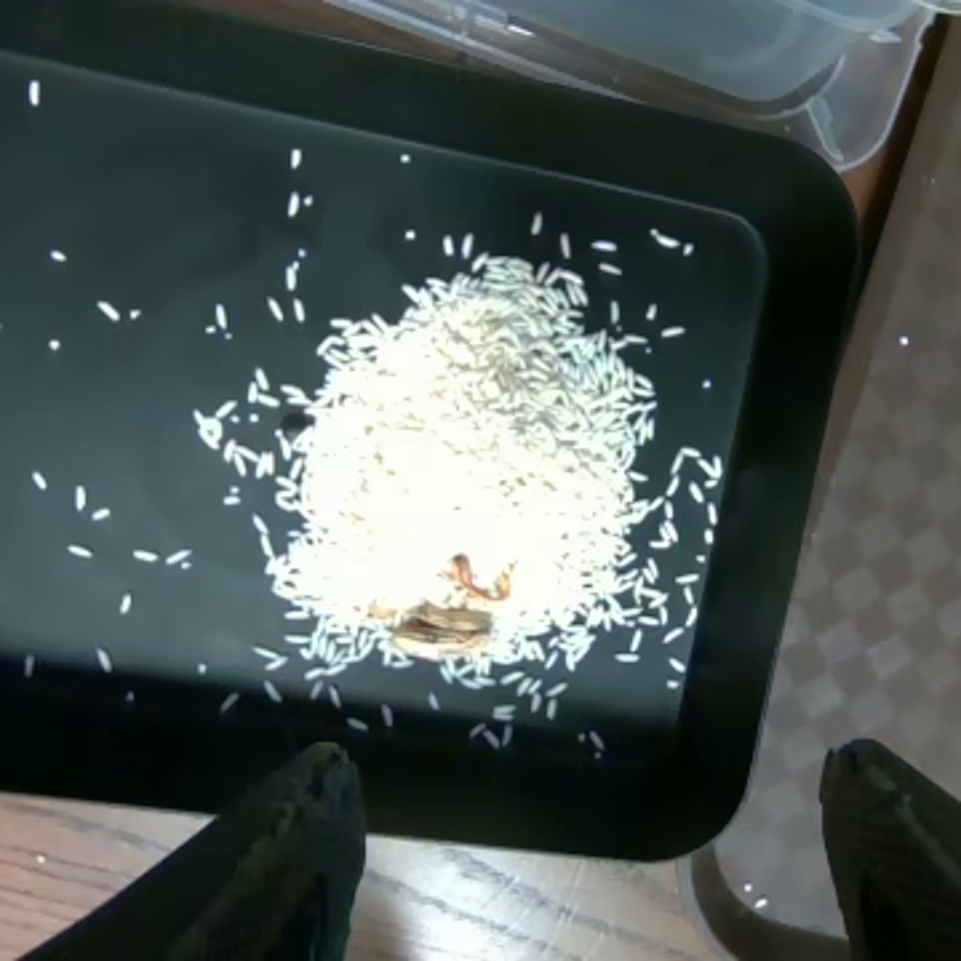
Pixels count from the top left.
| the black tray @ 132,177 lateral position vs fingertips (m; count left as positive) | +0.118 |
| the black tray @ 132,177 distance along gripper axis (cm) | 16.4 |
